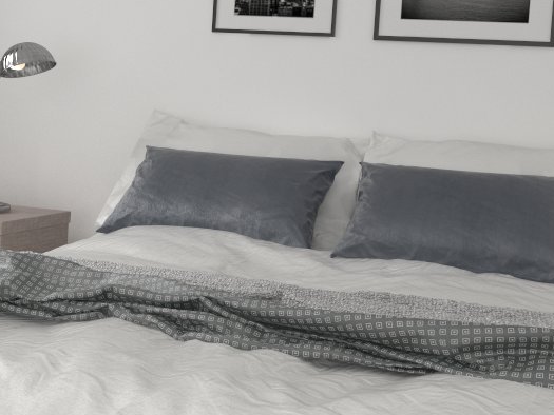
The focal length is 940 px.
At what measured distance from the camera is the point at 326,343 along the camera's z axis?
6.61ft

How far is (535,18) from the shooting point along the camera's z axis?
11.9ft

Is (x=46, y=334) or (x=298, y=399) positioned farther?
(x=46, y=334)

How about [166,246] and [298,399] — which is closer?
[298,399]

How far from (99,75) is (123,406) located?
8.87 ft

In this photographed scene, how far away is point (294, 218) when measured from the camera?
3288 millimetres

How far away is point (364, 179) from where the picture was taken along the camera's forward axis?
3.43 m

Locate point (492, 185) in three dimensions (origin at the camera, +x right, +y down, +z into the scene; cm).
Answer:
(74, -7, 321)

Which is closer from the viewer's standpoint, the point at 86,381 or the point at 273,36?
the point at 86,381

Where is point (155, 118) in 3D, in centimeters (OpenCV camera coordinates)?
(-52, -38, 401)

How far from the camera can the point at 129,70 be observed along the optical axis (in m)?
4.16

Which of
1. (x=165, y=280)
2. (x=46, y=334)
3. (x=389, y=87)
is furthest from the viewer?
(x=389, y=87)

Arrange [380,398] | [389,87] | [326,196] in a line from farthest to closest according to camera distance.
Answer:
[389,87]
[326,196]
[380,398]

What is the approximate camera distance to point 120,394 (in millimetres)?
1767

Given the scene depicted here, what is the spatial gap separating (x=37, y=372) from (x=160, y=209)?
5.28 feet

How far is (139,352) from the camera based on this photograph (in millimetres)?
1965

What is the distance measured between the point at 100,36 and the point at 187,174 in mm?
1055

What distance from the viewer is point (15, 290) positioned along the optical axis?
2230mm

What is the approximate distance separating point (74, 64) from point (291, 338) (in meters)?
2.54

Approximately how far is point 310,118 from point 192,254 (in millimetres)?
1067

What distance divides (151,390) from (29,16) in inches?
116

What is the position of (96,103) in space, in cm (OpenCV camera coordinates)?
(-81, -47, 422)

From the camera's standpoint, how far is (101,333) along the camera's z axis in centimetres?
202
